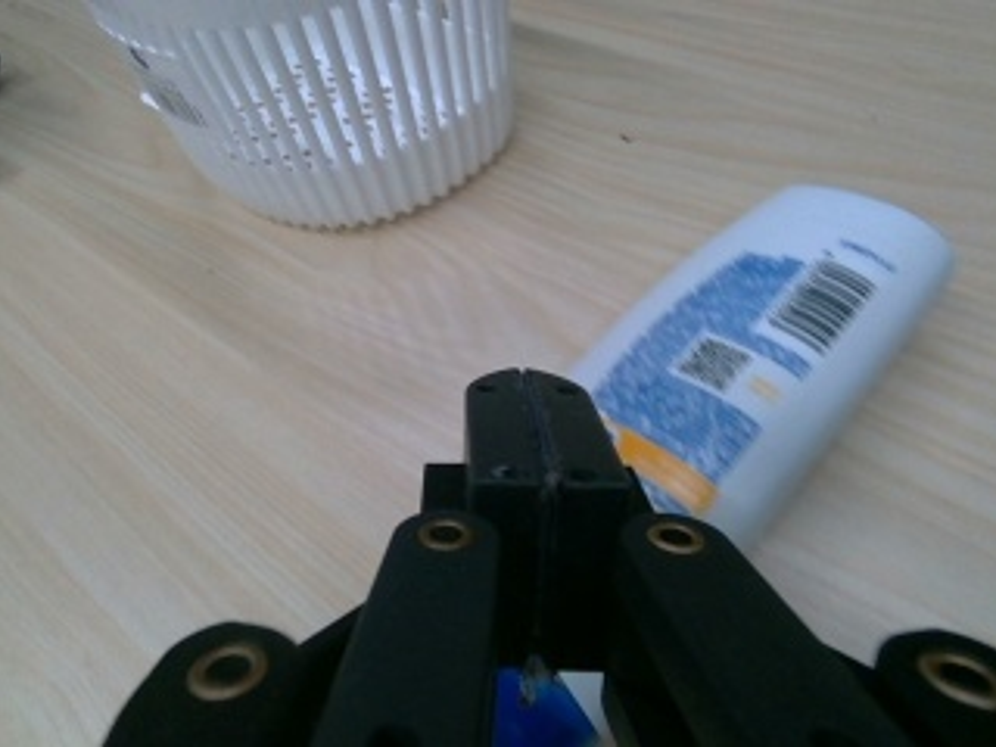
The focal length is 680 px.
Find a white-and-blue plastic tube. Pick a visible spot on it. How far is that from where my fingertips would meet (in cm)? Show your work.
Where the fingertips would meet: at (507, 412), depth: about 11.2 cm
White-and-blue plastic tube: at (764, 350), depth: about 15.6 cm
Ahead = object depth - fingertip depth = 15.6 - 11.2 = 4.4 cm
Right of the fingertips: about 6.3 cm
Down from the fingertips: about -1.2 cm
Distance = sqrt(ahead^2 + right^2 + down^2) = sqrt(4.4^2 + 6.3^2 + (-1.2)^2) = 7.8 cm
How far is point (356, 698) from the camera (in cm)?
5.0
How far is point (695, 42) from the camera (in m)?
0.281
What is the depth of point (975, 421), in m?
0.174
